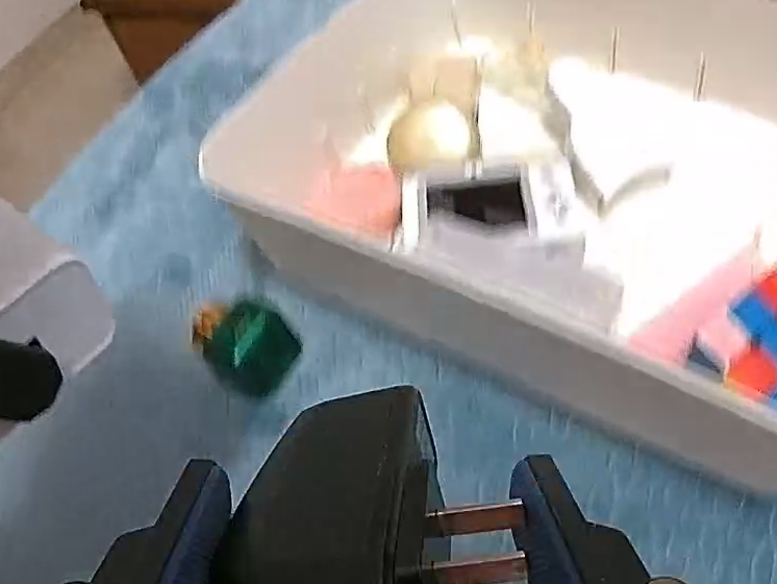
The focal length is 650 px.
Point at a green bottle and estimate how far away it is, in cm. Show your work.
Location: (244, 342)
Edge pixels: (215, 372), (275, 311)
Apparent size = √((275 − 215)² + (372 − 311)²) = 86 px
Real size ≈ 3.8 cm
Distance from the camera = focal length × real size ÷ apparent size = 650 × 3.8 ÷ 86 = 28.7 cm
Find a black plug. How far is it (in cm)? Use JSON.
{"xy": [330, 573], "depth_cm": 8.8}
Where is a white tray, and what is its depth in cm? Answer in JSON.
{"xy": [758, 46], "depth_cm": 29.1}
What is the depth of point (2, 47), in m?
1.808
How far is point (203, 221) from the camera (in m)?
0.373
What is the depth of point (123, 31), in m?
1.114
